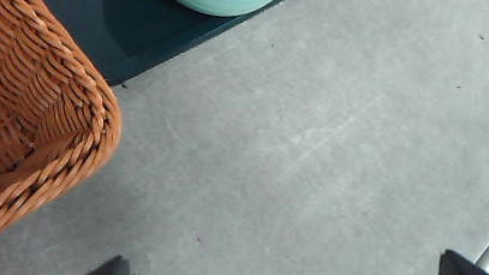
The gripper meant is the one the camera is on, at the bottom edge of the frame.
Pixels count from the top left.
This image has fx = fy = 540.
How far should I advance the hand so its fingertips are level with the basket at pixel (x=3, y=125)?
182 millimetres

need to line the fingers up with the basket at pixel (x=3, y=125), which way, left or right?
left

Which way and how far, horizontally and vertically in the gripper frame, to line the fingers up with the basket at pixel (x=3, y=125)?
left 158 millimetres, then down 29 millimetres

